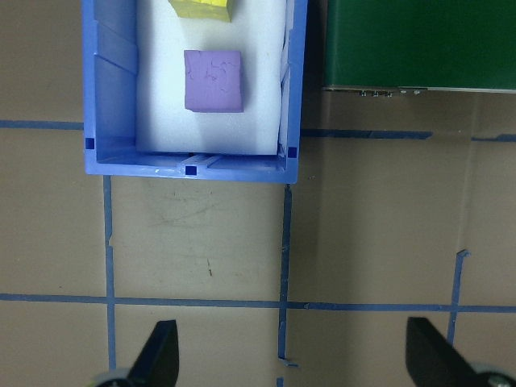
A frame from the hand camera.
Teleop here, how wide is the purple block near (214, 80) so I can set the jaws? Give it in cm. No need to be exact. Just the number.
6
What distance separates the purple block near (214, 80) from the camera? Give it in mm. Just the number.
384
